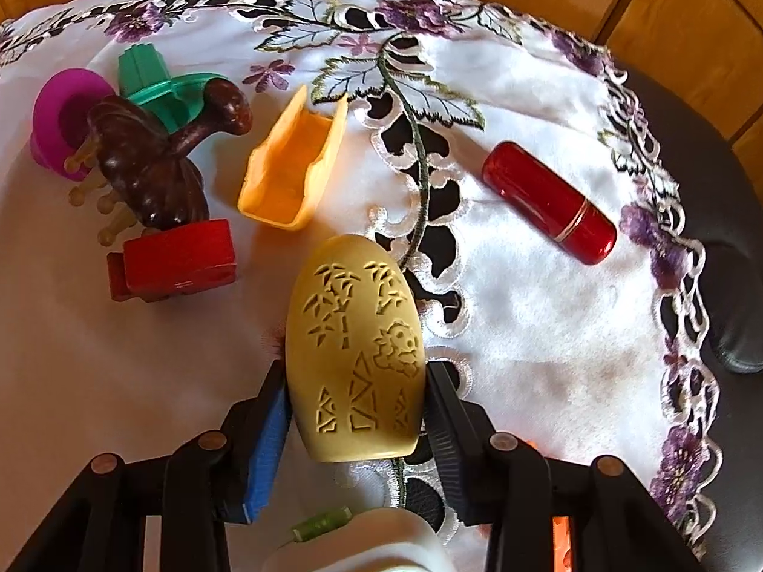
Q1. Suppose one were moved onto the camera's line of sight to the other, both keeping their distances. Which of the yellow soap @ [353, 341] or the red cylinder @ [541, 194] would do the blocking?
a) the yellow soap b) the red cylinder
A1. a

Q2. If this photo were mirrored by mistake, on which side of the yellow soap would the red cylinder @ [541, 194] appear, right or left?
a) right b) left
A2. b

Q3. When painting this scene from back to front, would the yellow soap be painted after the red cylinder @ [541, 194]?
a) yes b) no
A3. a

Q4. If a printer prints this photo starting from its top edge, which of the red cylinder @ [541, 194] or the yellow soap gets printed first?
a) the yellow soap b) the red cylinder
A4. b

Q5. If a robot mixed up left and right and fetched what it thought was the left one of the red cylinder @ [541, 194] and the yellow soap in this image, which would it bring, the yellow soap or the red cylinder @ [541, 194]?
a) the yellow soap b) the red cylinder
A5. b

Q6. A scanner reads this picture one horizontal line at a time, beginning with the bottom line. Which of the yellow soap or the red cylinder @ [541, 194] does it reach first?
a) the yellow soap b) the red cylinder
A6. a

